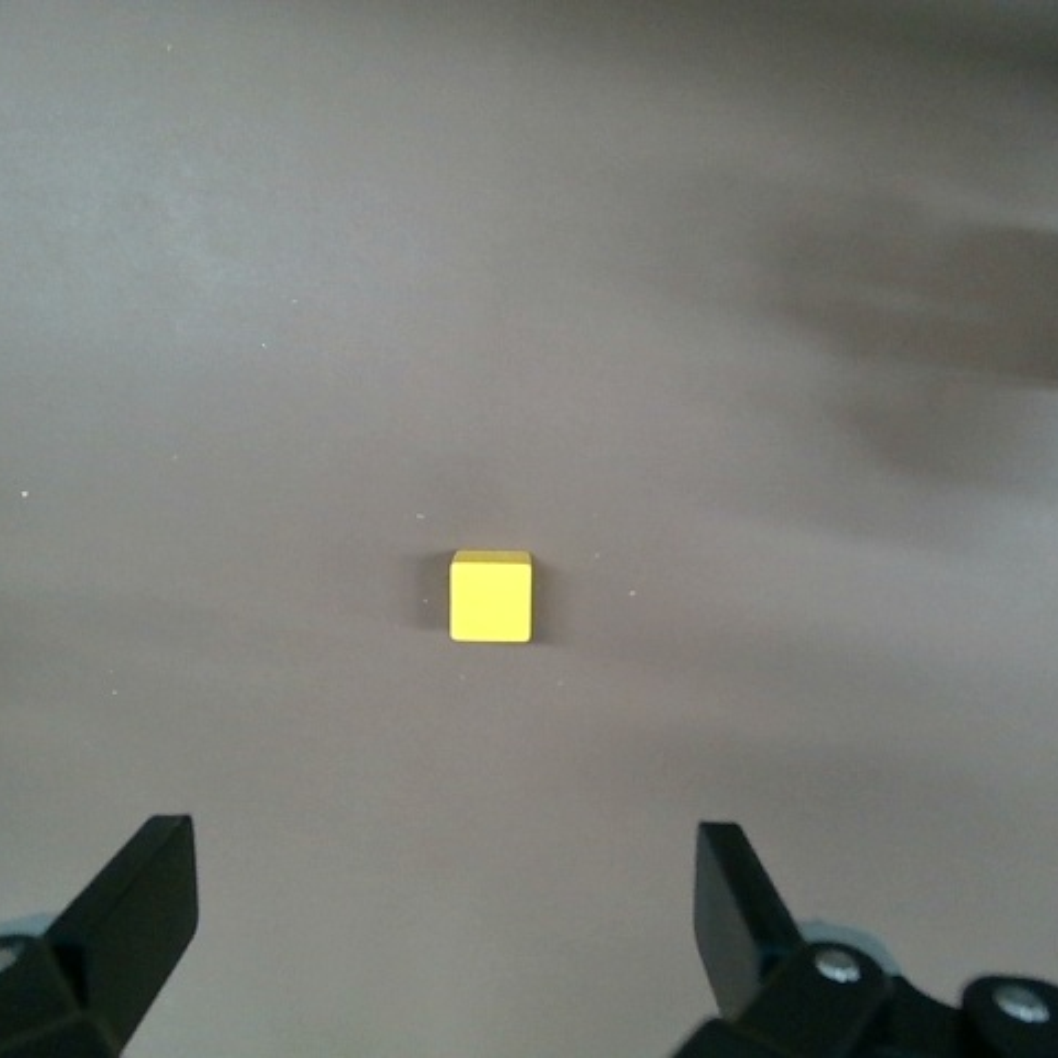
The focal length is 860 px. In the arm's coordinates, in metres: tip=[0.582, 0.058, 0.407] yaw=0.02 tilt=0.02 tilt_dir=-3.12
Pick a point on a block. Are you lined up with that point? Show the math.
Block: at (490, 598)
Spot straight below the gripper: (498, 557)
Offset right in the picture ≈ -0.004 m
Offset up in the picture ≈ -0.023 m
Picture right, in the arm's axes = (cos(yaw), sin(yaw)) = (cos(0.02), sin(0.02)) = (1.000, 0.020)
Picture up, in the arm's axes = (-sin(yaw), cos(yaw)) = (-0.020, 1.000)
Move = offset right × picture right + offset up × picture up = -0.004 × (1.000, 0.020) + (-0.023) × (-0.020, 1.000) = (-0.004, -0.023) m
Goal = tip + move = (0.582, 0.058) + (-0.004, -0.023) = (0.578, 0.035) m
Length of the move = √((-0.004)² + (-0.023)²) = 0.023 m
Lined up (within 0.02 m)? 0.023 ≥ 0.02, so no
